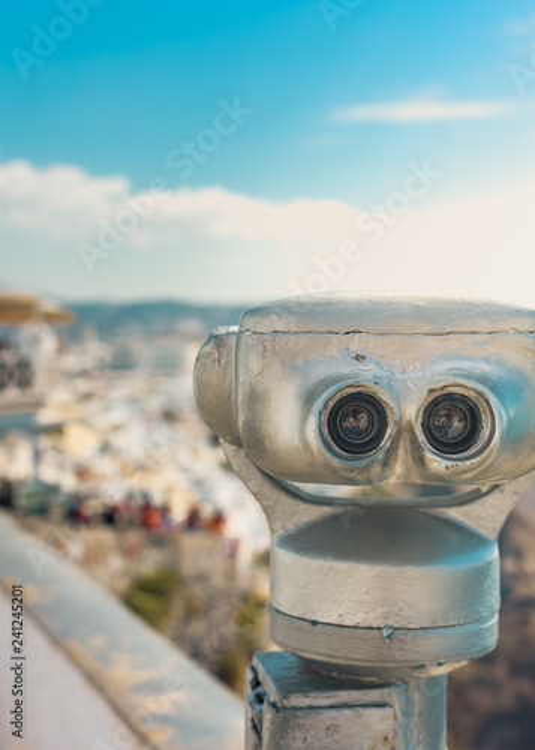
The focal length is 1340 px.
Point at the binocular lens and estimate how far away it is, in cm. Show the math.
Location: (451, 423)
Endpoints: (447, 453), (457, 395)
Size in pixels = sqrt((457 - 447)^2 + (453 - 395)^2) = 59 px
Real size ≈ 4.1 cm
Depth = focal length * real size / size in pixels = 1340 * 4.1 / 59 = 93.1 cm
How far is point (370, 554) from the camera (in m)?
0.932
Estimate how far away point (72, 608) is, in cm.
118.1
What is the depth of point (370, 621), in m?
0.930
